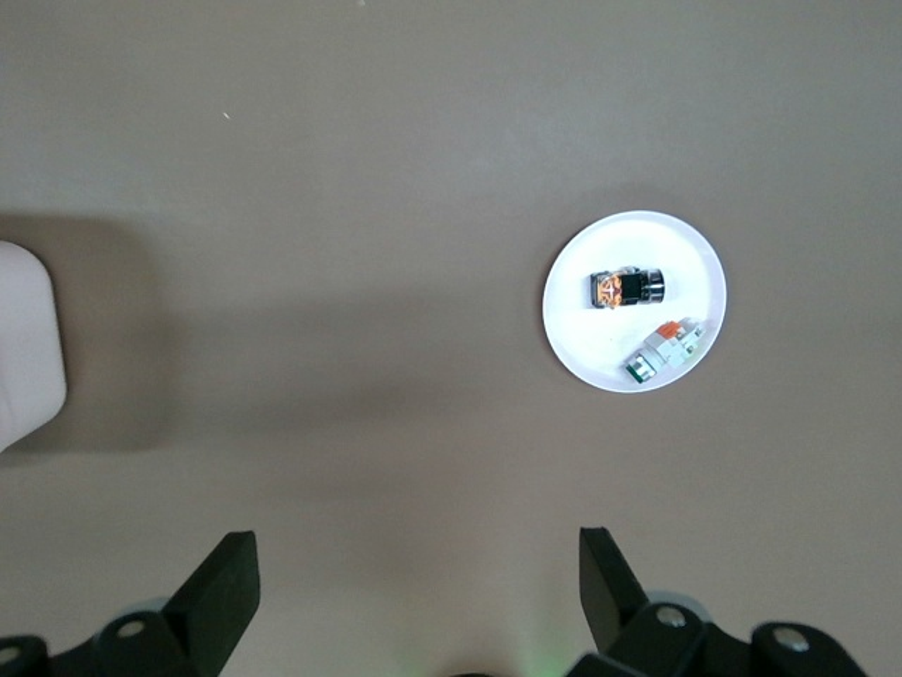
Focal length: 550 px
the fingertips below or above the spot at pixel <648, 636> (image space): above
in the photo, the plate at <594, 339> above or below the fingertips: above
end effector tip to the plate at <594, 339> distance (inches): 17.2
